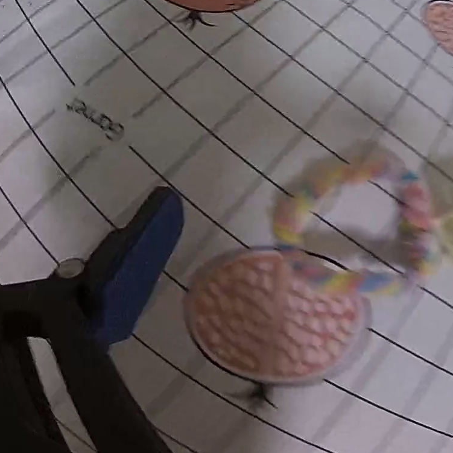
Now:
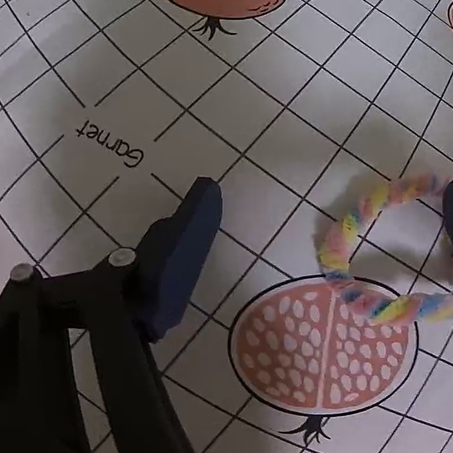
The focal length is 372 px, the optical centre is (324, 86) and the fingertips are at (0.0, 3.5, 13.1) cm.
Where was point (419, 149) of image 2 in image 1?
[380, 137]
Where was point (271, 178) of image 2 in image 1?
[235, 154]
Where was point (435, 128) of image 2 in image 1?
[399, 118]
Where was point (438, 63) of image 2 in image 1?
[408, 59]
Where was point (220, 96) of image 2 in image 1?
[195, 81]
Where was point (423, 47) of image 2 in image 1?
[394, 43]
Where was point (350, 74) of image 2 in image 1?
[319, 65]
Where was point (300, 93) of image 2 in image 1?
[269, 80]
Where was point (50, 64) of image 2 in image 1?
[48, 48]
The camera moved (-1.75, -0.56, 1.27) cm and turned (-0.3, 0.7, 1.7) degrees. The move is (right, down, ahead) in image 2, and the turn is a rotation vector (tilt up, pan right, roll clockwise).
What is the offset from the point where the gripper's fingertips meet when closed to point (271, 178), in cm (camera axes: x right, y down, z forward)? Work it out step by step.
In image 1: (235, 154)
Lens distortion: small
Without the rotation = (235, 154) rotated by (0.3, -0.7, -1.7) degrees = (232, 155)
Parallax in x = 232 - 271 = -39 px
Pixels from centre = 232 - 324 = -92 px
Depth = (focal length * move right - pixels from centre * move ahead) / parallax = (372 * (-1.75) - (-92) * 1.27) / (-39) = (-651 - (-116.84)) / (-39) = -534.16 / (-39) = 13.7 cm
Right of the camera = (x - centre x) * depth / focal length = (271 - 324) * 13.7 / 372 = -2.0 cm
Down from the camera = (y - centre y) * depth / focal length = (178 - 86) * 13.7 / 372 = 3.4 cm
From the fingertips = (right, down, depth) - fingertips = (-2.0, 3.4, 13.7) - (0.0, 3.5, 13.1) = (-2.0, -0.1, 0.6) cm
Would closing now pinch that exact spot? maybe
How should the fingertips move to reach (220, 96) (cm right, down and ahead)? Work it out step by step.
In image 1: (195, 81)
Lens distortion: too large to triangulate
Depth ~ 14.2 cm
Right of the camera = (x - centre x) * depth / focal length = (220 - 324) * 14.2 / 372 = -4.0 cm
Down from the camera = (y - centre y) * depth / focal length = (96 - 86) * 14.2 / 372 = 0.4 cm
From the fingertips = (right, down, depth) - fingertips = (-4.0, 0.4, 14.2) - (0.0, 3.5, 13.1) = (-4.0, -3.1, 1.1) cm
Would closing now pinch that exact spot? no
